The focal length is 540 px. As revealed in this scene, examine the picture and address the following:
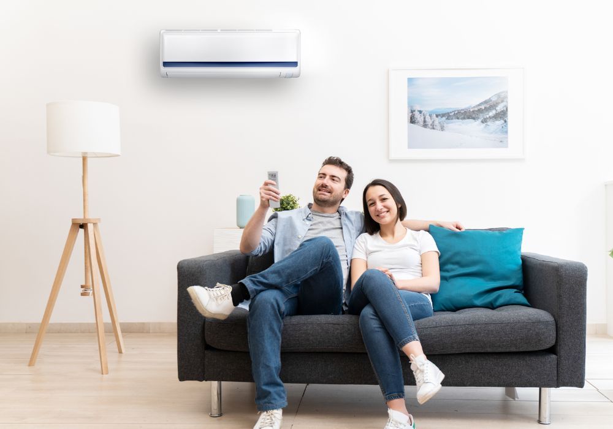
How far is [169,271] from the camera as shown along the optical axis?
3820 mm

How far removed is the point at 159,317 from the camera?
12.5 feet

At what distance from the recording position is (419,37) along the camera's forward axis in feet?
12.2

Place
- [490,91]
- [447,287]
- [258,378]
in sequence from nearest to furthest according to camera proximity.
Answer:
[258,378], [447,287], [490,91]

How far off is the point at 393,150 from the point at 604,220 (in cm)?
150

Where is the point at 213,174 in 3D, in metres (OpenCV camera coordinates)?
(-0.65, -0.28, 3.79)

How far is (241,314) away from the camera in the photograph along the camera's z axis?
2156mm

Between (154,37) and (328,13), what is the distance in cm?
121

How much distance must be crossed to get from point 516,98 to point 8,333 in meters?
3.87

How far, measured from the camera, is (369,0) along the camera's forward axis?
374cm

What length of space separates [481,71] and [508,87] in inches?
8.3

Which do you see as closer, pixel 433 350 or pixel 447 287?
pixel 433 350

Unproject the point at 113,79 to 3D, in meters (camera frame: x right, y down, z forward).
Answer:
(-1.35, -0.94, 3.80)

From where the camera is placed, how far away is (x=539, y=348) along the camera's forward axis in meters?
2.07

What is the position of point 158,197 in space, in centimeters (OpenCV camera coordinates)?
(-103, -12, 381)

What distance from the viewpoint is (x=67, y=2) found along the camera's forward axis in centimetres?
380

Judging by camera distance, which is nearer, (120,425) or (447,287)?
(120,425)

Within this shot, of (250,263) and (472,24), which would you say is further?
(472,24)

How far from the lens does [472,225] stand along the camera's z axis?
3723 millimetres

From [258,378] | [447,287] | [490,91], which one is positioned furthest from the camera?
[490,91]

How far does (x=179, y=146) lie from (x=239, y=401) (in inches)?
78.9

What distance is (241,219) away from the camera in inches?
135

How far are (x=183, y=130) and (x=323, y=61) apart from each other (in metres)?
1.08
